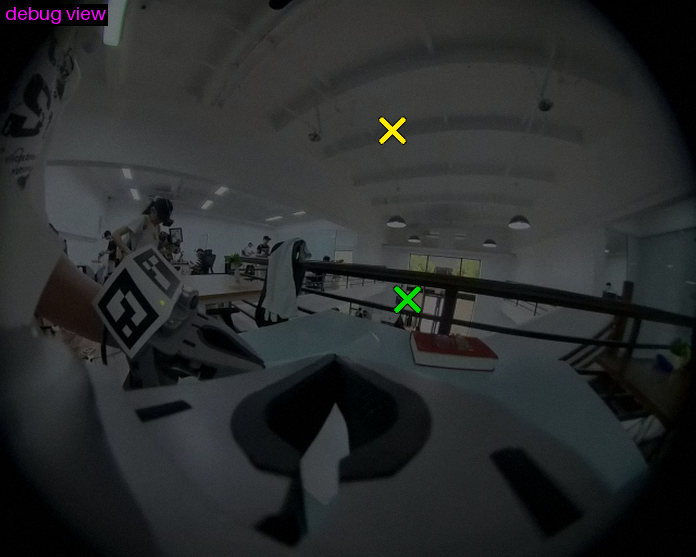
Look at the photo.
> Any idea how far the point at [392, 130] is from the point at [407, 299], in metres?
Roughly 6.13 m.
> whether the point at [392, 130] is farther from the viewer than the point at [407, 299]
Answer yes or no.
No
